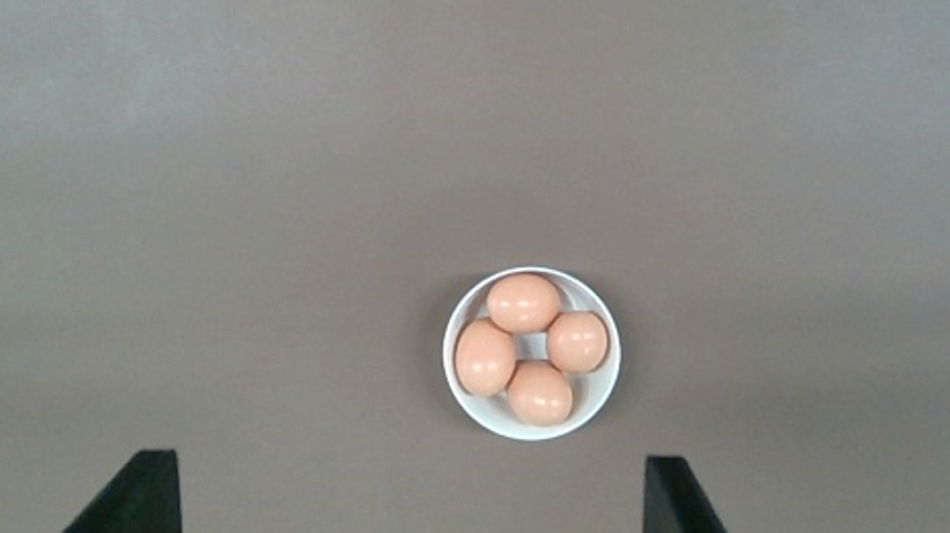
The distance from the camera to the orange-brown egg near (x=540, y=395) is 527 mm.
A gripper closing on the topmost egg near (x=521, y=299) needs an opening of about 48 mm.
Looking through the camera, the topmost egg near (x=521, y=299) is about 528 mm away.
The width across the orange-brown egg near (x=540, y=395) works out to 45 mm.
